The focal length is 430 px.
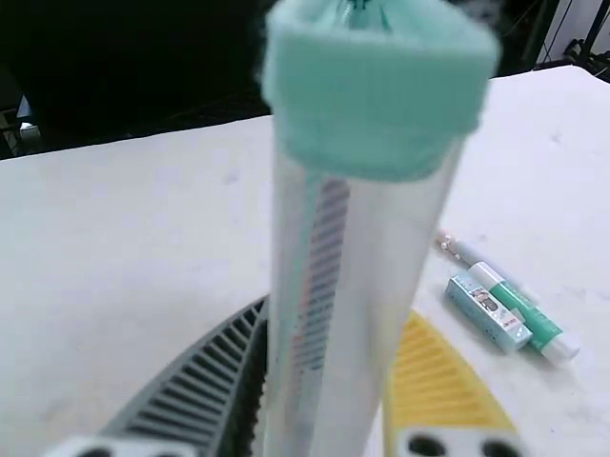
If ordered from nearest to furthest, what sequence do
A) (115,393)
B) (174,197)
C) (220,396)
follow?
(220,396), (115,393), (174,197)

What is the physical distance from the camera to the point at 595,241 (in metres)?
0.337

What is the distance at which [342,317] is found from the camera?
102 millimetres

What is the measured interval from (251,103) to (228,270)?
0.442m

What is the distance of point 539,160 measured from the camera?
0.420 metres

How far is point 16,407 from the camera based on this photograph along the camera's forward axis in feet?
0.744

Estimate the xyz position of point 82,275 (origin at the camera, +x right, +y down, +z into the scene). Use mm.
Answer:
(-151, 32, 293)

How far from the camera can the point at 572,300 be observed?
0.956ft

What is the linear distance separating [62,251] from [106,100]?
1.165 ft

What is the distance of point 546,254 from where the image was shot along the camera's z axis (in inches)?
12.74

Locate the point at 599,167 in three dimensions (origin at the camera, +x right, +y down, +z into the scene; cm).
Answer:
(28.3, -5.9, 41.6)

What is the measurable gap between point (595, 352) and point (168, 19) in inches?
21.43

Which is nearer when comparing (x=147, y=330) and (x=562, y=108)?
(x=147, y=330)

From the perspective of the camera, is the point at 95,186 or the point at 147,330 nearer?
the point at 147,330

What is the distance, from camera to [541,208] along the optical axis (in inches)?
14.35

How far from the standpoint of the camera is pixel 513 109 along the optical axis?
0.499 metres

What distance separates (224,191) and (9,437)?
0.713 ft

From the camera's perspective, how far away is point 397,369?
0.103 meters

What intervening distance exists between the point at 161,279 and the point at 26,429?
0.359 feet

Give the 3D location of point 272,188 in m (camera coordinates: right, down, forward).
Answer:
(-0.028, -0.034, 0.370)

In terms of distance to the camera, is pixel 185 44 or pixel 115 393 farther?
pixel 185 44

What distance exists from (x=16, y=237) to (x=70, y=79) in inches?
12.63

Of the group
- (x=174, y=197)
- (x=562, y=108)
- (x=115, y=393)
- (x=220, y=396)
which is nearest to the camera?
(x=220, y=396)
